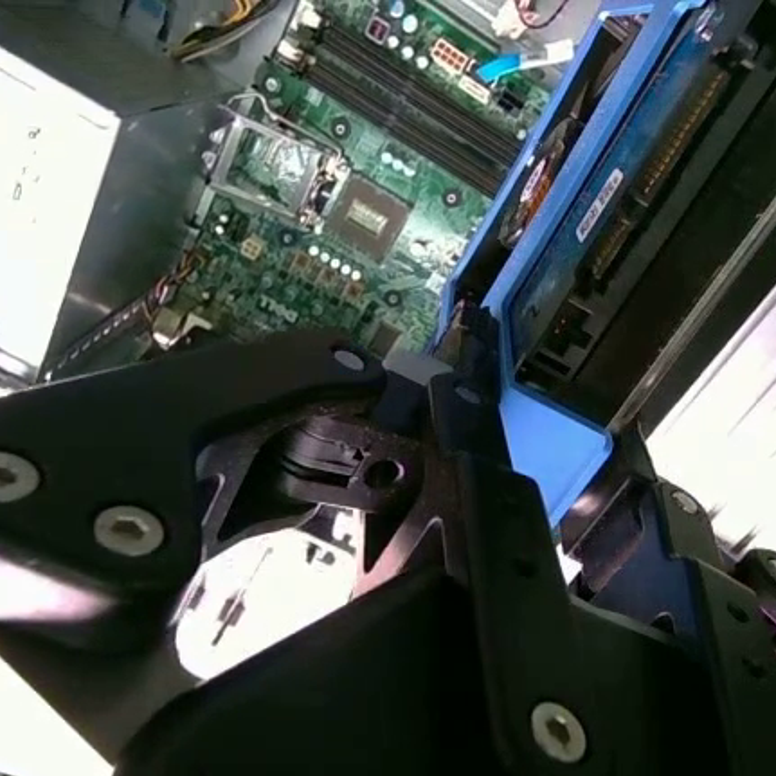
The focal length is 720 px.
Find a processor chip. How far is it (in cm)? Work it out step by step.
Location: (366, 216)
Edge pixels: (338, 199), (397, 235)
Size in the image = sqrt((397 - 338)**2 + (235 - 199)**2) = 69 px
Real size ~ 4.0 cm
Depth = focal length * real size / size in the image = 720 * 4.0 / 69 = 41.7 cm
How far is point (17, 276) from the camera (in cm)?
31.3
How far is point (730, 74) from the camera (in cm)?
11.7
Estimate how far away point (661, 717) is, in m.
0.080
